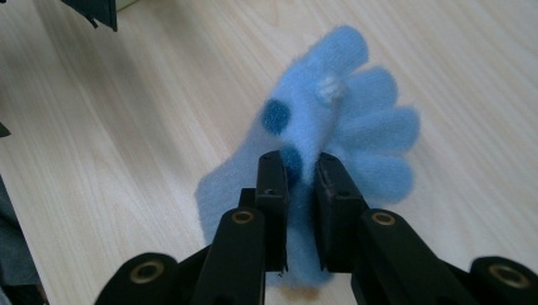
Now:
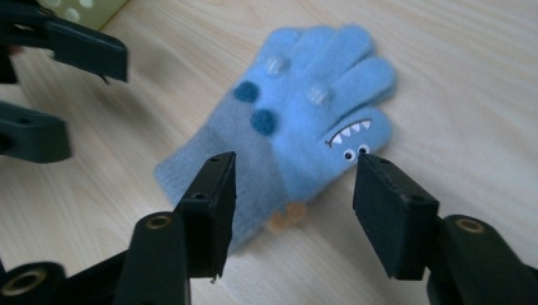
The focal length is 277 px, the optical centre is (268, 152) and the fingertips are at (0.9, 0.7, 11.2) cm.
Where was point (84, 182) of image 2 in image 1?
[101, 147]
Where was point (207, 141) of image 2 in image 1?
[232, 168]
